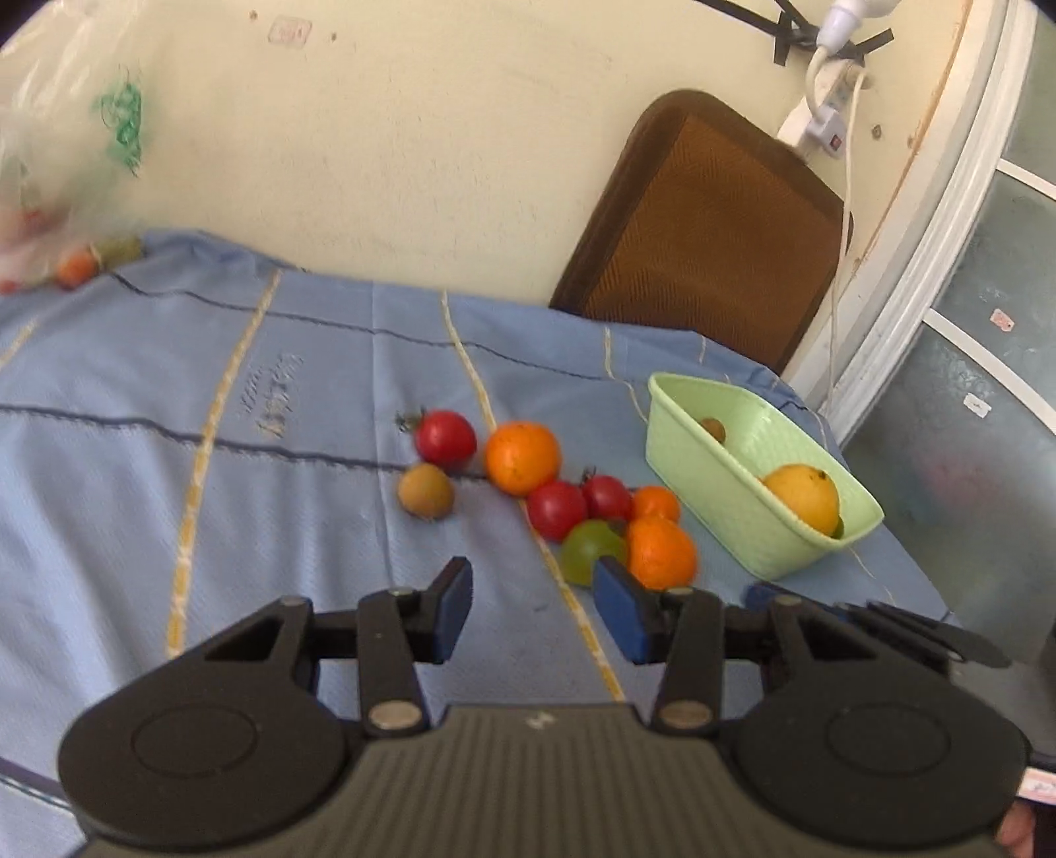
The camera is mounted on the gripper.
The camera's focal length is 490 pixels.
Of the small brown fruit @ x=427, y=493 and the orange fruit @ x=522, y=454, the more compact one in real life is the small brown fruit.
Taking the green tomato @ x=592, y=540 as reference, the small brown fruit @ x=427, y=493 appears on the left side in the photo.
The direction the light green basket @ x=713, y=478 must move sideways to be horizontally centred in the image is left.
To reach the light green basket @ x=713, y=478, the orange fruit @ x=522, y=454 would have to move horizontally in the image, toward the right.
